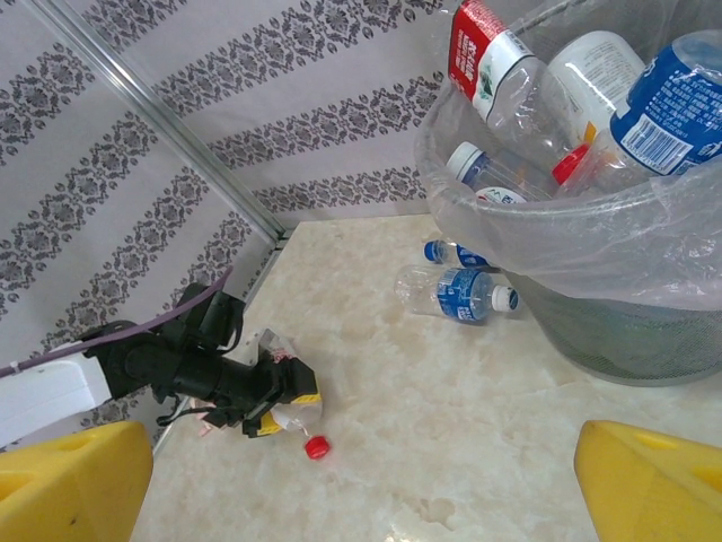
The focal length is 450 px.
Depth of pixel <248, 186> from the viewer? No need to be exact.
0.94 metres.
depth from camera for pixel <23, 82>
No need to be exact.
0.67 metres.
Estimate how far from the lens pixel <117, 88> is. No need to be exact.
0.77 metres.
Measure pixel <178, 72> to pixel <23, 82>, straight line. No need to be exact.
0.23 metres.
